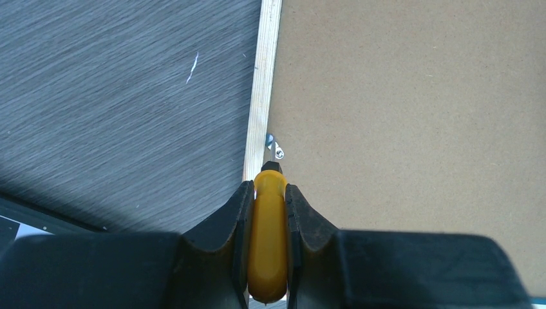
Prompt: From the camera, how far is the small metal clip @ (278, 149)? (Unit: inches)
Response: 9.2

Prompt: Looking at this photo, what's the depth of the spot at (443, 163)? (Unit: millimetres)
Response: 241

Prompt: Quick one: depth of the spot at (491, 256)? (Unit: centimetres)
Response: 3.3

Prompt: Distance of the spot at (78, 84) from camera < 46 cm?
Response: yes

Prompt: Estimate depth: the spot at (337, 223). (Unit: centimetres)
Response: 25.2

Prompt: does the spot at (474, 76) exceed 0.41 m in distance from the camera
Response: no

